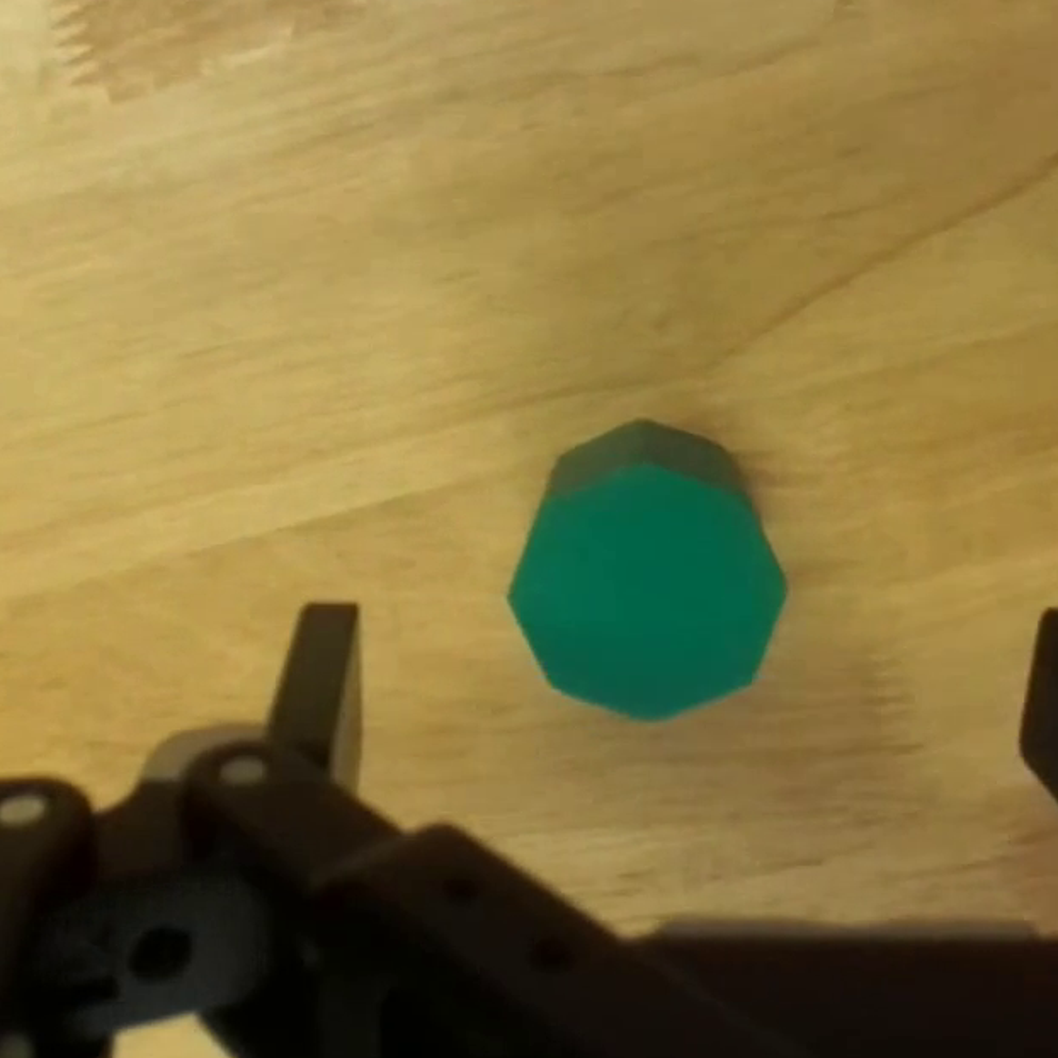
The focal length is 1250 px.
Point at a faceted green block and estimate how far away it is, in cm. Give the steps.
Pixel: (645, 597)
Edge pixels: (533, 528), (776, 617)
Span in the image = √((776 - 533)² + (617 - 528)²) = 259 px
Physical span ≈ 3.7 cm
Depth = focal length × physical span / span in the image = 1250 × 3.7 / 259 = 17.9 cm
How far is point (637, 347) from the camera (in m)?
0.209
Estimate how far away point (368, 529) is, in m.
0.222
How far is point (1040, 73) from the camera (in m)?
0.193
